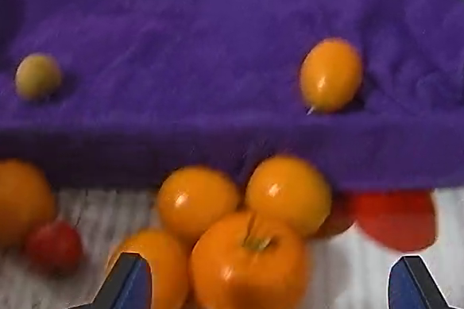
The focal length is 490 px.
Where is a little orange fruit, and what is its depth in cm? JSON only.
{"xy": [284, 188], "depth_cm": 18.9}
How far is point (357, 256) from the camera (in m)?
0.20
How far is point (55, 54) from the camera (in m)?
0.30
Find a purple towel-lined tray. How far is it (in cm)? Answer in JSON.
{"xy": [179, 48], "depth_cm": 30.1}
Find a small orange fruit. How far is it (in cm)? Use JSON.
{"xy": [11, 195], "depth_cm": 18.4}
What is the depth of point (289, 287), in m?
0.16
